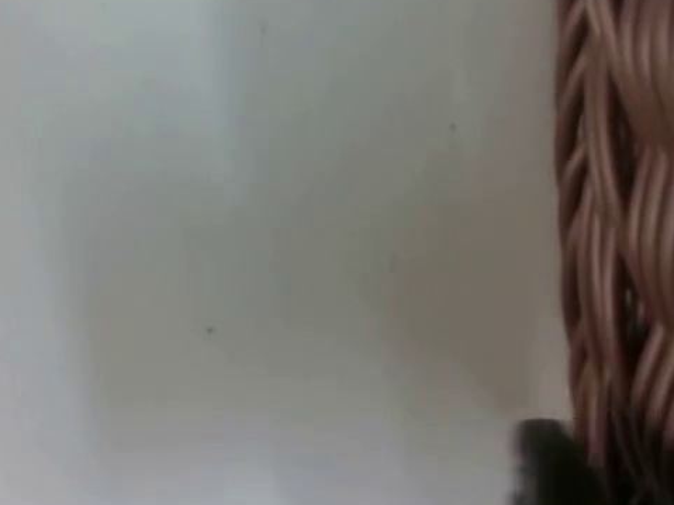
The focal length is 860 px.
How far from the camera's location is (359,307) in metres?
0.132

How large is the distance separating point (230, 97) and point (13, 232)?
34mm

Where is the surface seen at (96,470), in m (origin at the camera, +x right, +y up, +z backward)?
(-0.034, -0.031, -0.125)

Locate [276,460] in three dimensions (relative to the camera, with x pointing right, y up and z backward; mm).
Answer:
(-9, -32, -133)

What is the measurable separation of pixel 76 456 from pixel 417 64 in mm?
75

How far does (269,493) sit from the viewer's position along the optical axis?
0.134 metres

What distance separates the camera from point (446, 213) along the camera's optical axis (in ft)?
0.439

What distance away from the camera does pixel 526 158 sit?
13.6 centimetres

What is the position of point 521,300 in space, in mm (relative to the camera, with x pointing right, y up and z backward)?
(30, -8, -141)

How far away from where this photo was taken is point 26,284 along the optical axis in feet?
0.382

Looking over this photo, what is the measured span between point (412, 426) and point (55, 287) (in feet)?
0.196

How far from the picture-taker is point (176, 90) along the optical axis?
11.7 centimetres

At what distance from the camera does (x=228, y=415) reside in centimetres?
12.9

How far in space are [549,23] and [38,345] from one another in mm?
89

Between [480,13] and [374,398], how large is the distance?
6.1cm

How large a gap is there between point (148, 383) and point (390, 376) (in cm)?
3.7

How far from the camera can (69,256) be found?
11.8 centimetres

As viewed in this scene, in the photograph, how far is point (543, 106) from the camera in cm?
13.5

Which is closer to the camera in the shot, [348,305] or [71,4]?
[71,4]
